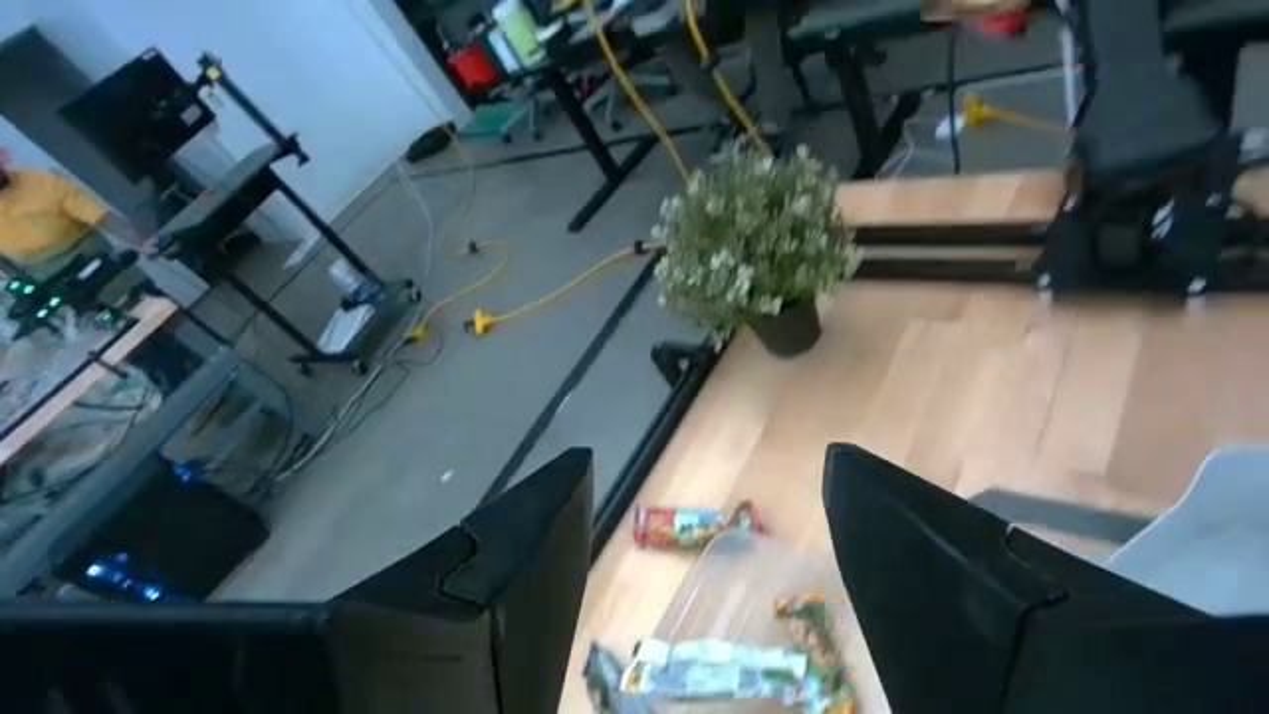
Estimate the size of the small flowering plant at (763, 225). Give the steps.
Actual span ≈ 19.0 cm
Edge pixels: (657, 277), (835, 191)
Span in pixels = √((835 - 657)² + (277 - 191)²) = 198 px
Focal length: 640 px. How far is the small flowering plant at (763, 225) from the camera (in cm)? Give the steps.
Depth = focal length × actual span / span in pixels = 640 × 19.0 / 198 = 61.4 cm
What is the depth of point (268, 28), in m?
4.41
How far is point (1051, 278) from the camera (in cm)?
58.1
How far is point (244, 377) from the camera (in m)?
3.03
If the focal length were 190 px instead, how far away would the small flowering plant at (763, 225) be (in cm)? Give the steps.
Depth = focal length × actual span / span in pixels = 190 × 19.0 / 198 = 18.2 cm
